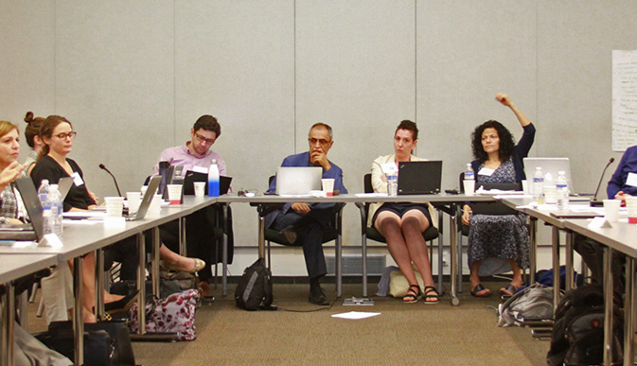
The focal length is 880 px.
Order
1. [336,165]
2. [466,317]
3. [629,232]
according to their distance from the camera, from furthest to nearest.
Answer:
1. [336,165]
2. [466,317]
3. [629,232]

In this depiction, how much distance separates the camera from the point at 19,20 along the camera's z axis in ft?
23.7

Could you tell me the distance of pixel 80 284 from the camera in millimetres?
3398

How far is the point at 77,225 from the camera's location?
13.4 ft

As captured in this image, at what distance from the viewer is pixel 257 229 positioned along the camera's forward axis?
7.03 m

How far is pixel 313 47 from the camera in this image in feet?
23.5

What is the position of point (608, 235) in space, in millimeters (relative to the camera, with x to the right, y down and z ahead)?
(1107, 199, 3359)

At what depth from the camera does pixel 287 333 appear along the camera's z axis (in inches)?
195

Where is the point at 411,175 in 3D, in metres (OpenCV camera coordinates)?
(0.63, -0.05, 6.03)

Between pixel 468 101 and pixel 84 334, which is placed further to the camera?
pixel 468 101

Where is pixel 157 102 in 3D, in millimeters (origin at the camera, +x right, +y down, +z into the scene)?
(-1306, -653, 7217)

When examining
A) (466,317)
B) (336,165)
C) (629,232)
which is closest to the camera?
(629,232)

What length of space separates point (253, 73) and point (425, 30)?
4.70 feet

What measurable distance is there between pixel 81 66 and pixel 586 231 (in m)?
4.81

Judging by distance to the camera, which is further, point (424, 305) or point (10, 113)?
point (10, 113)

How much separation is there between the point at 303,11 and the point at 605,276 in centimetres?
402

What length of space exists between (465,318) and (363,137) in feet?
7.29

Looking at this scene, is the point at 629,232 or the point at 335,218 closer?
the point at 629,232

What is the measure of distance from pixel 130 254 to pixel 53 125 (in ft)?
2.84

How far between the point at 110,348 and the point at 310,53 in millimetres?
4030

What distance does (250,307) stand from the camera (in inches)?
226

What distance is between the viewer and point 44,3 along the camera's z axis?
721cm

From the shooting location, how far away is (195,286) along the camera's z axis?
603 cm
